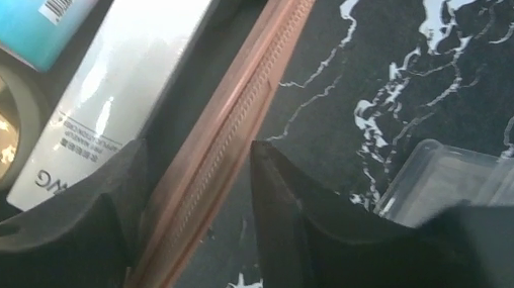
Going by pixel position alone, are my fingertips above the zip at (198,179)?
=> Yes
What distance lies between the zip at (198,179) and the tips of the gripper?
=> About 1.0 cm
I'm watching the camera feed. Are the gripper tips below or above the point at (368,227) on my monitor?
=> Above
